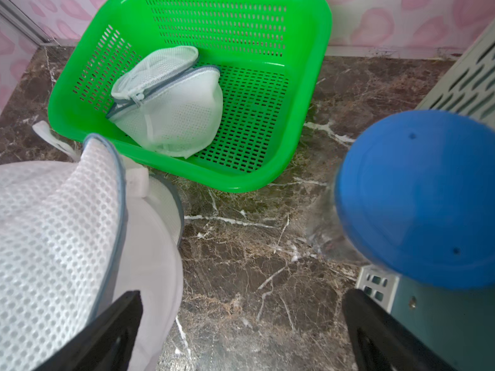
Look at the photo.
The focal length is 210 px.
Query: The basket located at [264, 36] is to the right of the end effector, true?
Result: Yes.
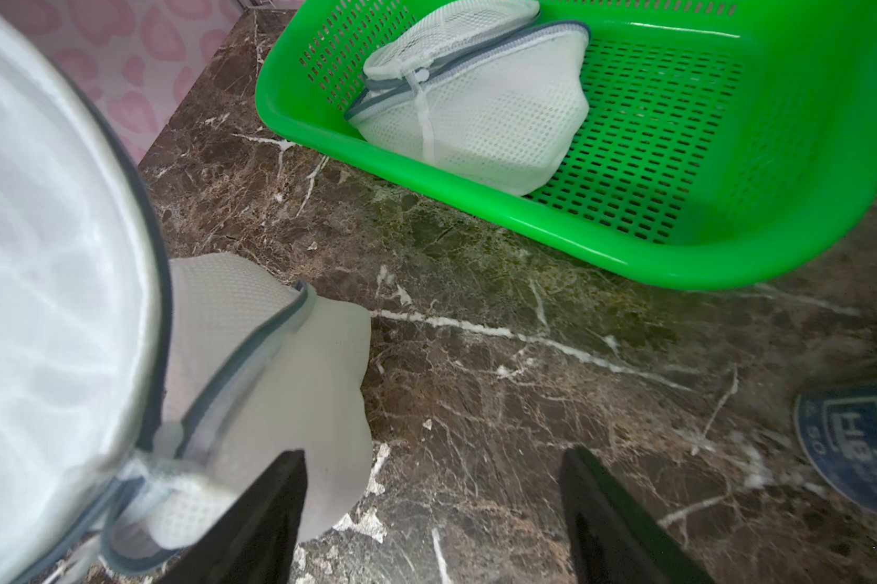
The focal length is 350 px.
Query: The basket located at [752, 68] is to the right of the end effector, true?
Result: Yes.
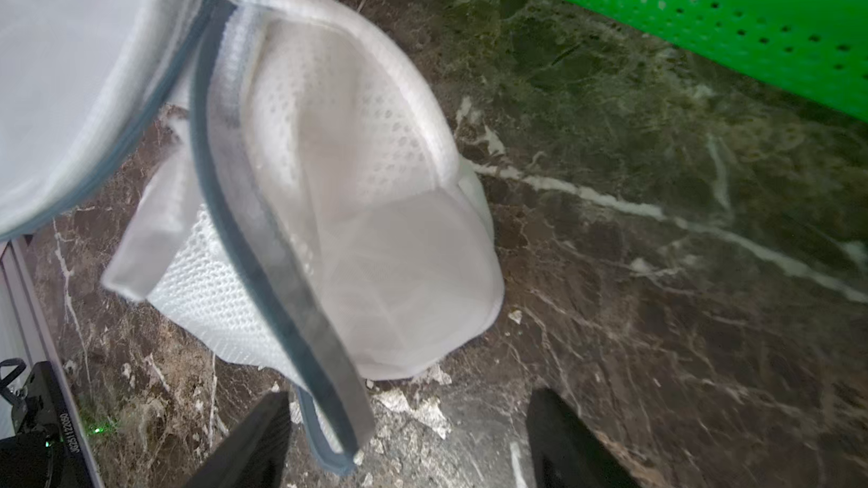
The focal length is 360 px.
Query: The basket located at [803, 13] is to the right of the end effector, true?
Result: Yes.
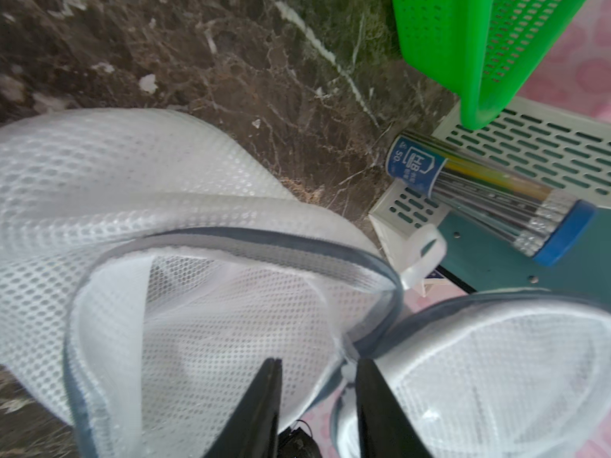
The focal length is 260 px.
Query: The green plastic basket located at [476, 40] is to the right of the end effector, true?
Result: Yes.
